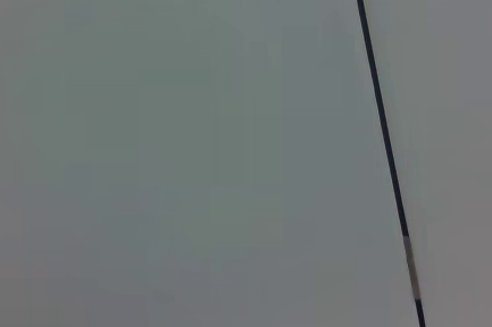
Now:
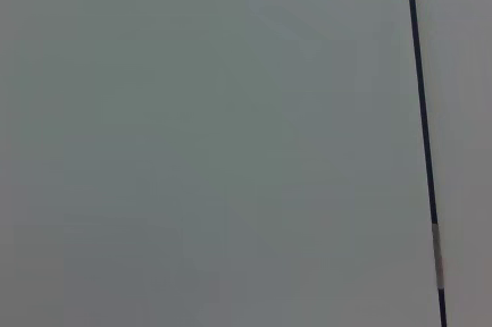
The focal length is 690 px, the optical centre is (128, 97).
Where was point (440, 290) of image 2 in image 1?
[417, 300]
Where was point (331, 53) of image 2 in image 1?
[288, 70]
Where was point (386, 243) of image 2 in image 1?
[359, 258]
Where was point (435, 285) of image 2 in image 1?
[411, 296]
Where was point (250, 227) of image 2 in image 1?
[221, 253]
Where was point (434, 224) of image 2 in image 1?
[405, 237]
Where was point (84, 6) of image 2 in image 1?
[37, 39]
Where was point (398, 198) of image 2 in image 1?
[366, 211]
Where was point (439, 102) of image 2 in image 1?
[399, 112]
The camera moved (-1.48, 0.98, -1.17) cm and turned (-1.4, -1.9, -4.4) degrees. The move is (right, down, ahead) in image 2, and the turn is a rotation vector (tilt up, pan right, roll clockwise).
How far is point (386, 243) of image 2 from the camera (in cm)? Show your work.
Match in image 1: (359, 258)
Lens distortion: small
Without the rotation = (359, 258) rotated by (1.4, 1.9, 4.4) degrees = (371, 260)
Disparity in y = 260 - 243 = 17 px
Pixels from centre = 260 - 97 = 163 px
Depth = (focal length × move down - pixels from centre × move ahead) / disparity = (690 × 0.98 - 163 × (-1.17)) / 17 = (676.2 - (-190.71)) / 17 = 866.91 / 17 = 51.0 cm
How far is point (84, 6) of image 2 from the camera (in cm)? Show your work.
Match in image 1: (37, 39)
Lens distortion: small
Without the rotation = (37, 39) rotated by (1.4, 1.9, 4.4) degrees = (65, 16)
Disparity in x = 65 - 84 = -19 px
Pixels from centre = 65 - 128 = -63 px
Depth = (focal length × move right - pixels from centre × move ahead) / disparity = (690 × (-1.48) - (-63) × (-1.17)) / (-19) = (-1021.2 - 73.71) / (-19) = -1094.91 / (-19) = 57.6 cm
